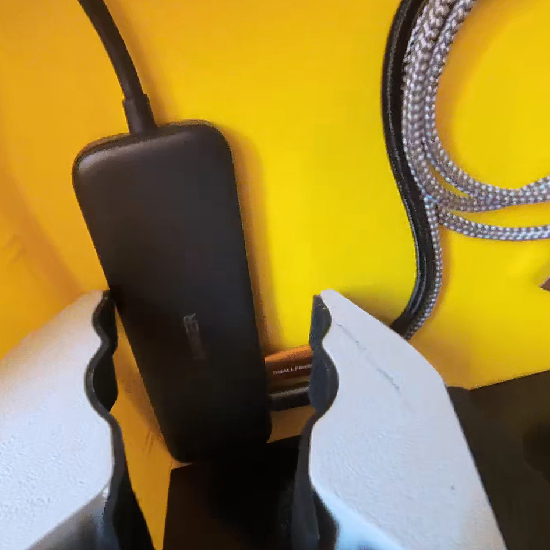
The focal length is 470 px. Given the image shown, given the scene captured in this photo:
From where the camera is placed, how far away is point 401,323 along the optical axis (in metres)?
0.156

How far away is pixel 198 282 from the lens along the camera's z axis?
131mm

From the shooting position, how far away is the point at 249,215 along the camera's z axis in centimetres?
13.4

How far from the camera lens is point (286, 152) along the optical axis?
12.7 cm

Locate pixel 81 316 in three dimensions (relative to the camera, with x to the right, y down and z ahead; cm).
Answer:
(-4.7, 1.1, 10.6)

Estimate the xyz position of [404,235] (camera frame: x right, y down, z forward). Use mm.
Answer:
(36, -10, 144)

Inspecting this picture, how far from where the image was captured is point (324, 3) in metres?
0.112

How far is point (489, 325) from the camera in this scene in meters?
0.166

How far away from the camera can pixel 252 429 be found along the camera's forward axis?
0.536 feet

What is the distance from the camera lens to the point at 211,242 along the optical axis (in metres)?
0.126

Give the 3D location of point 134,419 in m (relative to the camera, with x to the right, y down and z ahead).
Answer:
(-0.051, 0.052, 0.156)

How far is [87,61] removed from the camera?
4.30 inches
